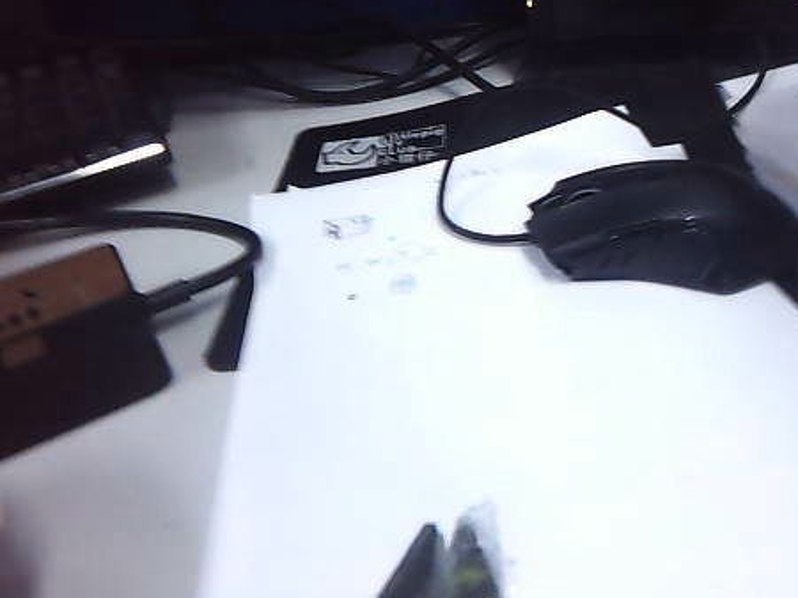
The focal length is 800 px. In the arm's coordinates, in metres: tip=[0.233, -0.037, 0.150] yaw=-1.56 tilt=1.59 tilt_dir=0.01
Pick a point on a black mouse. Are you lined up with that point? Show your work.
Black mouse: pixel (662, 226)
Going straight down, the gripper lands: below the picture
Gap right in the picture ≈ 0.055 m
Gap up in the picture ≈ 0.231 m
Picture right, in the arm's axes = (cos(yaw), sin(yaw)) = (cos(-1.56), sin(-1.56)) = (0.011, -1.000)
Picture up, in the arm's axes = (-sin(yaw), cos(yaw)) = (1.000, 0.011)
Move = gap right × picture right + gap up × picture up = 0.055 × (0.011, -1.000) + 0.231 × (1.000, 0.011) = (0.232, -0.052) m
New position = tip + move = (0.233, -0.037) + (0.232, -0.052) = (0.465, -0.089) m
Distance to move = √(0.232² + (-0.052)²) = 0.238 m
Lined up (within 0.02 m)? 0.238 ≥ 0.02, so no
